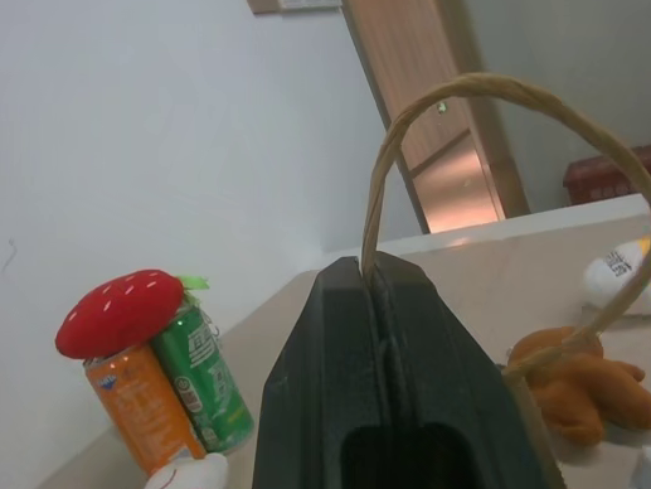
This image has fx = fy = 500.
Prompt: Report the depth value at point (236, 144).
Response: 869mm

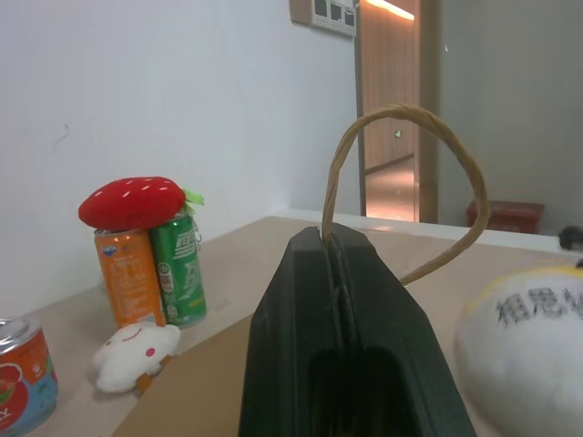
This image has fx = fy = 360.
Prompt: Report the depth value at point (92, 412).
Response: 327mm

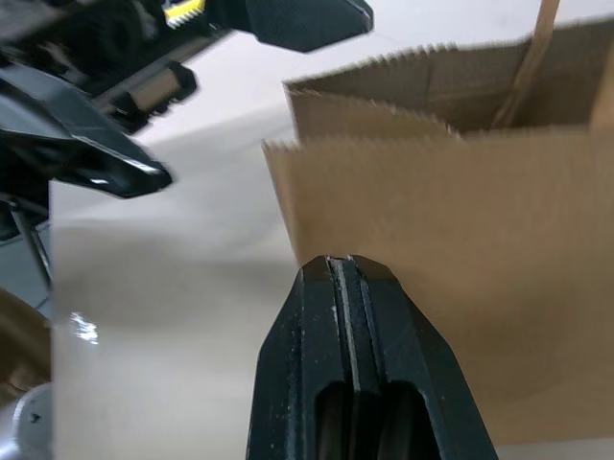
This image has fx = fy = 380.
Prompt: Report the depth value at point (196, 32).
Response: 147mm

